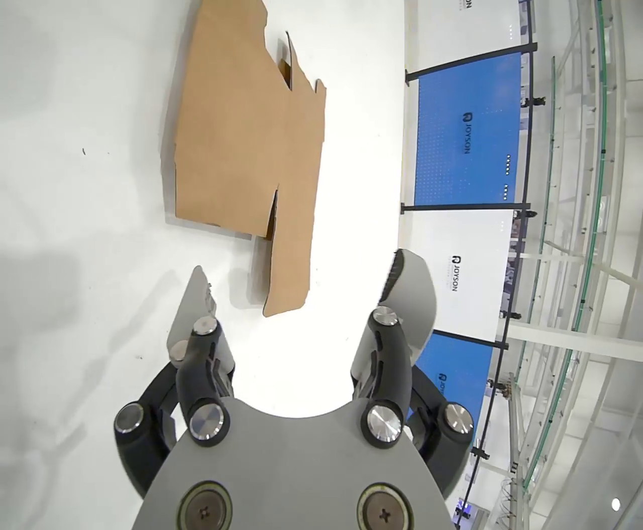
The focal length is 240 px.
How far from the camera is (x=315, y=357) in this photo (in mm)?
289

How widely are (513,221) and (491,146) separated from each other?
774mm

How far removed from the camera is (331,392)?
329mm

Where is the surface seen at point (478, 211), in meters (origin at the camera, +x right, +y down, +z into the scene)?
(1.781, -0.510, 2.479)

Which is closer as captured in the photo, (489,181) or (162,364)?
(162,364)

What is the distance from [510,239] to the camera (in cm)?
237.9

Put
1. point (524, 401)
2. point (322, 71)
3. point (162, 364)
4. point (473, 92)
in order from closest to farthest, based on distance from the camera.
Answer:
point (162, 364) < point (322, 71) < point (473, 92) < point (524, 401)

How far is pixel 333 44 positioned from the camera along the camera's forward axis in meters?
0.26

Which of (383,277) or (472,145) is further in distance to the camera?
(472,145)

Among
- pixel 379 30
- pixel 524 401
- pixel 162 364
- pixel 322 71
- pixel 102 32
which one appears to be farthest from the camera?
pixel 524 401

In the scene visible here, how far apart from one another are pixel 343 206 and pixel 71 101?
256mm

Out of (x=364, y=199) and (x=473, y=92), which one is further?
(x=473, y=92)

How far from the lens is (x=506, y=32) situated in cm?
191.1

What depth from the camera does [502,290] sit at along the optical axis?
2.49 meters

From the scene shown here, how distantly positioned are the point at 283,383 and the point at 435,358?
3341 mm

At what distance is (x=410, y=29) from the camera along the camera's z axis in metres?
2.38

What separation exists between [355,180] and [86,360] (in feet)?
1.04

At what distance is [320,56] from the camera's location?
0.798ft

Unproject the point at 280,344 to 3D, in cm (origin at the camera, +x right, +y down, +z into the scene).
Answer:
(-2.9, 8.2, 23.6)

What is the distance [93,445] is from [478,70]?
10.739ft

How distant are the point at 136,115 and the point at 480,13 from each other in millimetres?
3348

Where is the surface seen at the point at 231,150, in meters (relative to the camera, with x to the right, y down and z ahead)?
(-0.054, -0.074, 0.164)

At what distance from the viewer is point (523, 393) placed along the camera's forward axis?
4.05 meters
